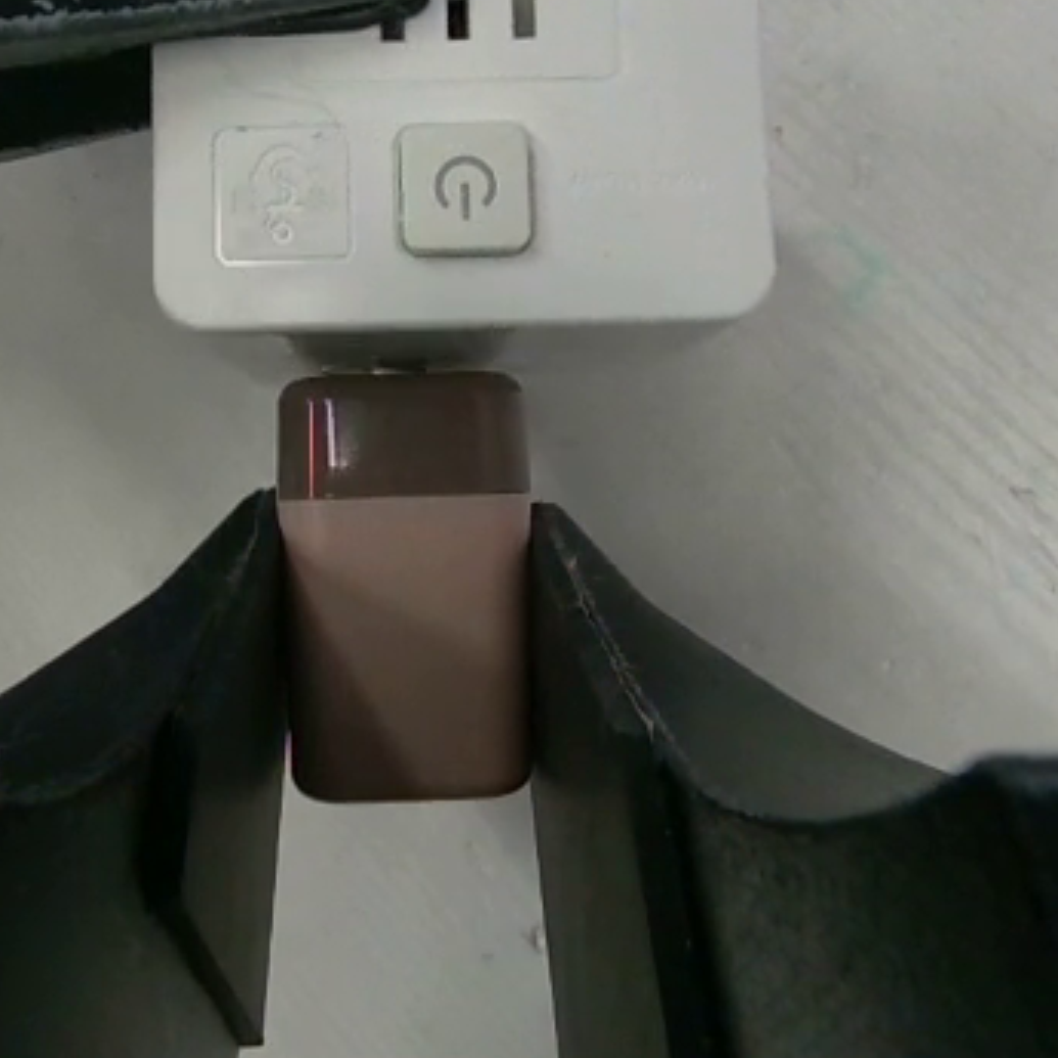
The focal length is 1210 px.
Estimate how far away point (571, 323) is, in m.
0.114
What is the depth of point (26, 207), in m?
0.249
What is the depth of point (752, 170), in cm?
11.3
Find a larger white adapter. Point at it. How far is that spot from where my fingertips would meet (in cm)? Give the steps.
Where the fingertips would meet: pixel (409, 532), depth ≈ 14.9 cm
Larger white adapter: pixel (535, 154), depth ≈ 11.3 cm
Ahead = object depth - fingertip depth = 11.3 - 14.9 = -3.6 cm
Right of the fingertips ≈ 1.2 cm
Down from the fingertips ≈ -4.0 cm
Straight-line distance = √(ahead² + right² + down²) = √((-3.6)² + 1.2² + (-4.0)²) = 5.5 cm
